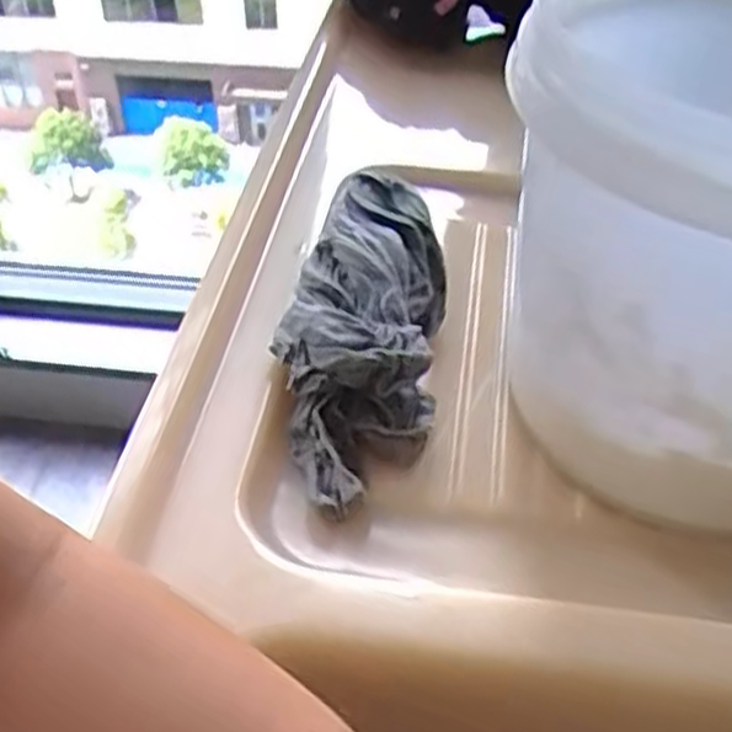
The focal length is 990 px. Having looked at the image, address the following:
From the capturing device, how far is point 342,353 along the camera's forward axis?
0.425m

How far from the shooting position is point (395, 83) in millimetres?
751

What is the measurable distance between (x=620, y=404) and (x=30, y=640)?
22.9cm

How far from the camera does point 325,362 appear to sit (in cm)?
42.7

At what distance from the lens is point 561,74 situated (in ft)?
1.134

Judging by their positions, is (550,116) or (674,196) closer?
(674,196)

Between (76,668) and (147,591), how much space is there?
0.098ft

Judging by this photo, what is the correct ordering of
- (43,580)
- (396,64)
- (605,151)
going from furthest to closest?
(396,64) > (605,151) > (43,580)

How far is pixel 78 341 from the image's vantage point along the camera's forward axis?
1.553 meters

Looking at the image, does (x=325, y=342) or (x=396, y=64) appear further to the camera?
(x=396, y=64)

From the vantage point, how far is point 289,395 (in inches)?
17.30

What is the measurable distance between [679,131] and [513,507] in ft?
0.590

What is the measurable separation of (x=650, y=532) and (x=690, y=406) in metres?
0.074

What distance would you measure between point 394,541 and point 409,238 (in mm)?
157

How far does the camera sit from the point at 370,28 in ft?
2.418

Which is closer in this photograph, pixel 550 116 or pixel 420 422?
pixel 550 116

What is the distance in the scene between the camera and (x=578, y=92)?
13.14 inches

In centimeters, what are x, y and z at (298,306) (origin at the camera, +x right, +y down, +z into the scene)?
(-3.1, -2.7, 44.9)

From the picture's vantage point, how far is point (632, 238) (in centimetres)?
32.4

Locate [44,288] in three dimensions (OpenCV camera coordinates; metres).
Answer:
(-0.506, -0.122, 1.555)

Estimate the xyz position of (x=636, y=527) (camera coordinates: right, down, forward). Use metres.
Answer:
(0.113, 0.067, 0.413)

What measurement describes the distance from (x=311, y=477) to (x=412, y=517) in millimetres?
47

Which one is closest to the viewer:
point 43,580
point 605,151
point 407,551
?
point 43,580
